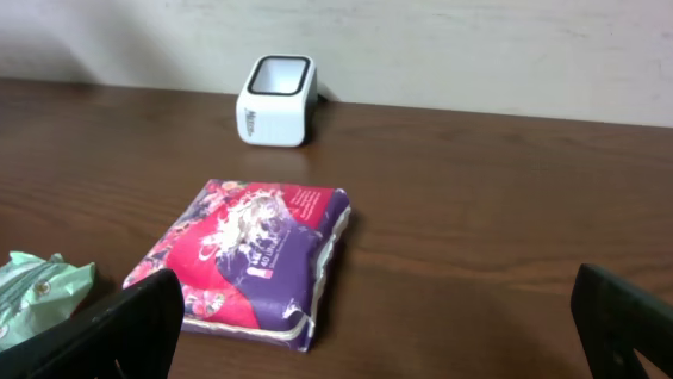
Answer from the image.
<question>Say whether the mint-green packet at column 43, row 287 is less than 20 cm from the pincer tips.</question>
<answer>No.</answer>
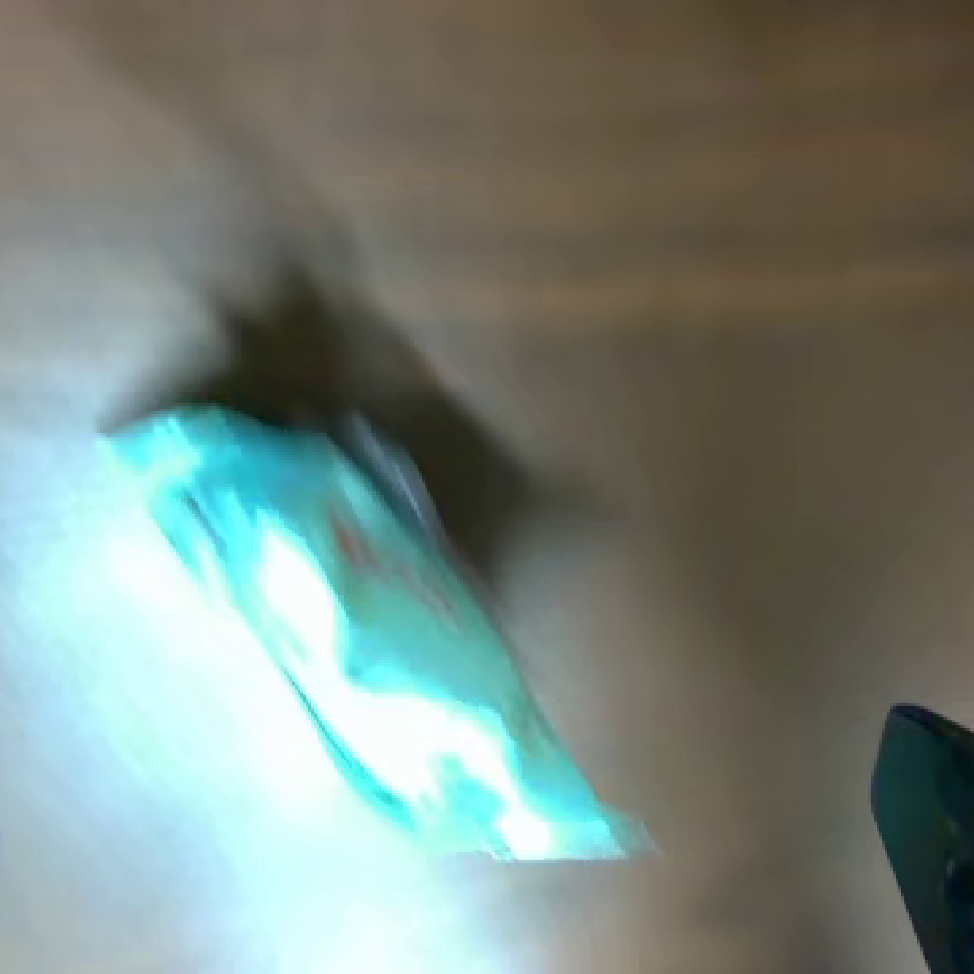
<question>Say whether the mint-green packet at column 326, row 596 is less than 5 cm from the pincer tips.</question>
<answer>No.</answer>
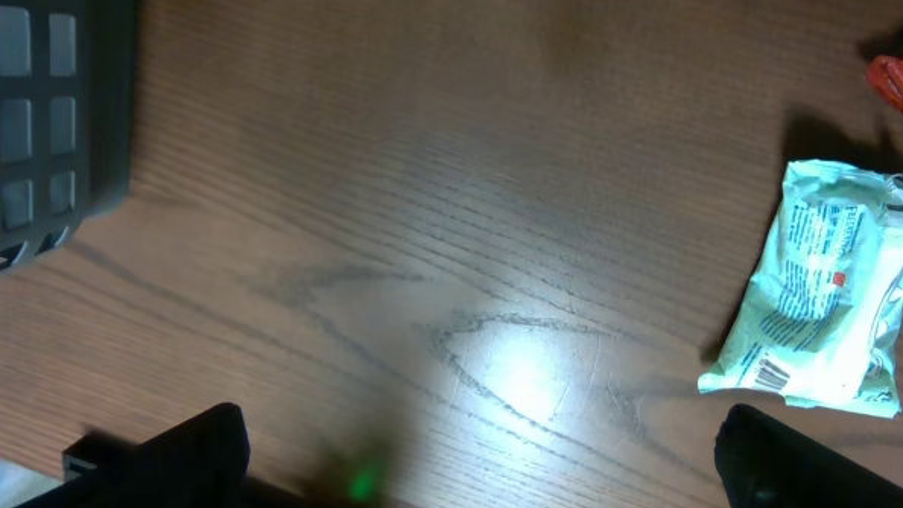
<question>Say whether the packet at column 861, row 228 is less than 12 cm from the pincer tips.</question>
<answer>No.</answer>
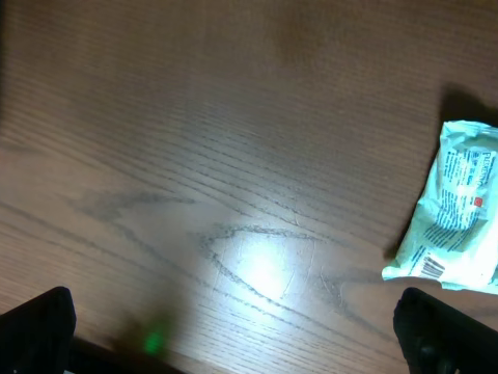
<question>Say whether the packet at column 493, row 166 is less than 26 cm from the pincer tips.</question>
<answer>Yes.</answer>
